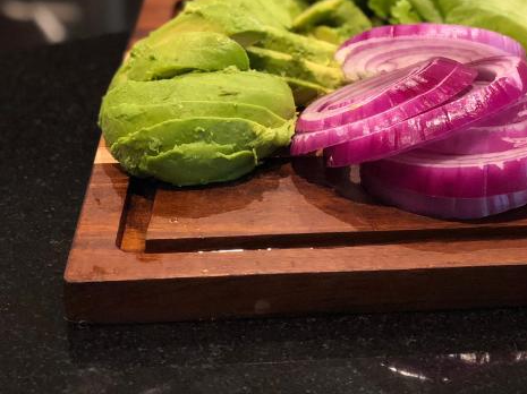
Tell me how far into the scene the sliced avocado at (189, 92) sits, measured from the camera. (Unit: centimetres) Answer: It's roughly 78.3 cm from the lens.
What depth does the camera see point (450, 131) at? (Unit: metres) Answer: Approximately 0.766 m.
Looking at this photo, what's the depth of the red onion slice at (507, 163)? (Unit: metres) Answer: About 0.772 m.
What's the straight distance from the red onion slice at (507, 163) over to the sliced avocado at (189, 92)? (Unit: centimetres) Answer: Estimated: 13.2 cm.
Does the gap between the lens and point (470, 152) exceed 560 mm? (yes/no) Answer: Yes.
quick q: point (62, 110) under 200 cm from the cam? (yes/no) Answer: Yes.
